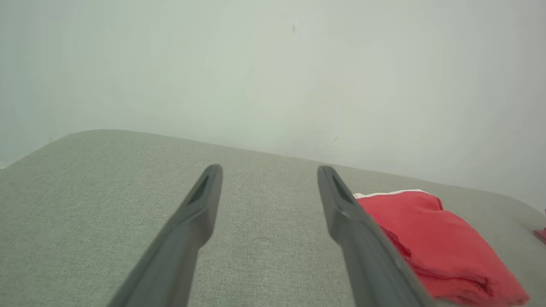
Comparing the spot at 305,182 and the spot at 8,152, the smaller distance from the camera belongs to the spot at 305,182.
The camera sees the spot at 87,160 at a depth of 33.4 centimetres.
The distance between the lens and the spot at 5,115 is 58.9 centimetres.
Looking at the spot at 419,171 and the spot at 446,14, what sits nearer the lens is the spot at 446,14.
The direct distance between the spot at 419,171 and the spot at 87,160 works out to 84.4 centimetres.
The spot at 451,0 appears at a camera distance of 57.9 centimetres.
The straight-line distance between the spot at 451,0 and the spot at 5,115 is 119.3 centimetres.
